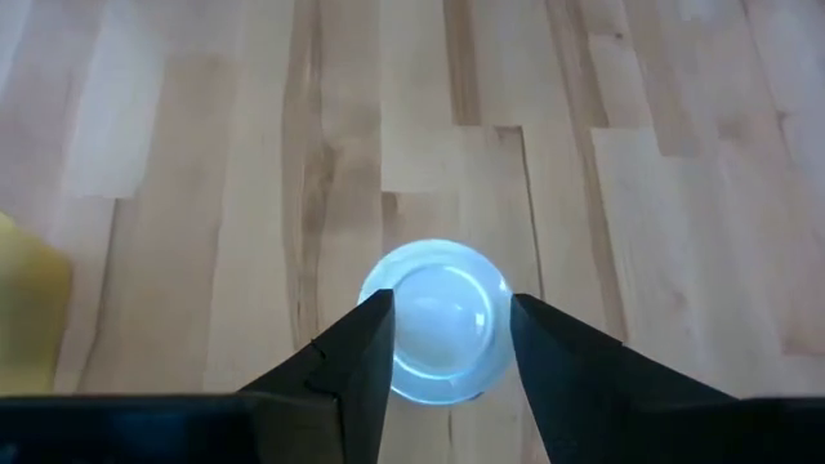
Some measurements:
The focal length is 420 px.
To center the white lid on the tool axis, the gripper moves 0.1 inches to the left and 0.3 inches down.
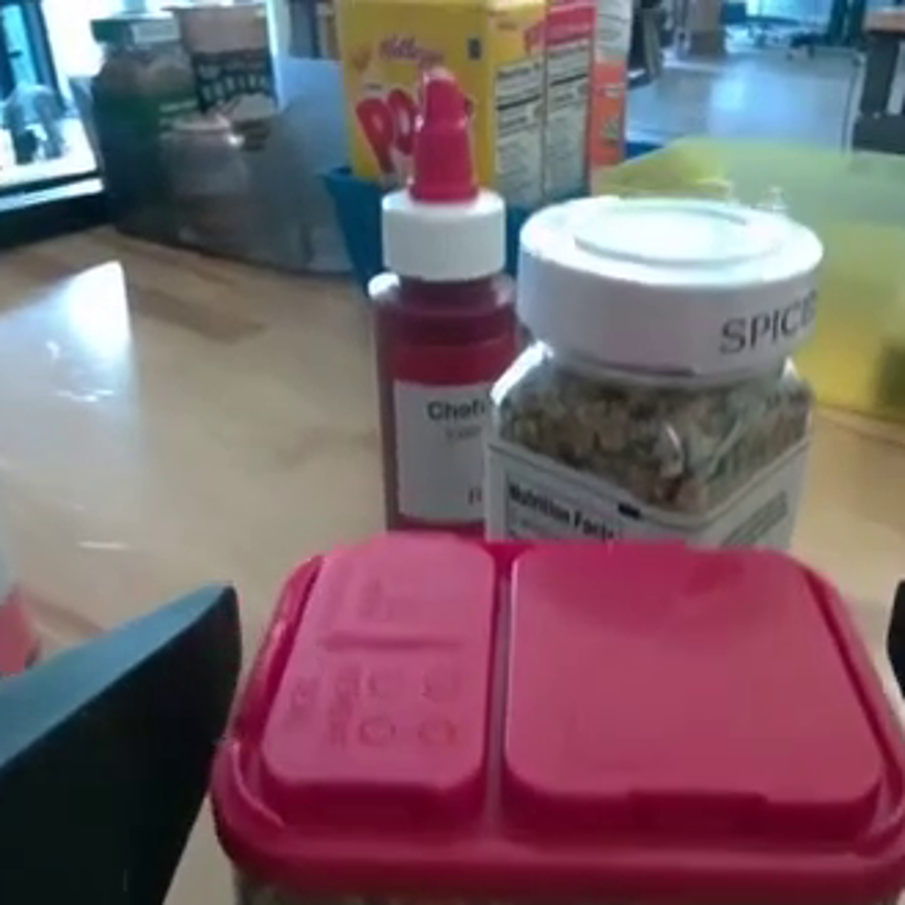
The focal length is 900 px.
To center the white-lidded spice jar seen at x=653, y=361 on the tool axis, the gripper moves 0.4 inches to the right and 1.1 inches up.
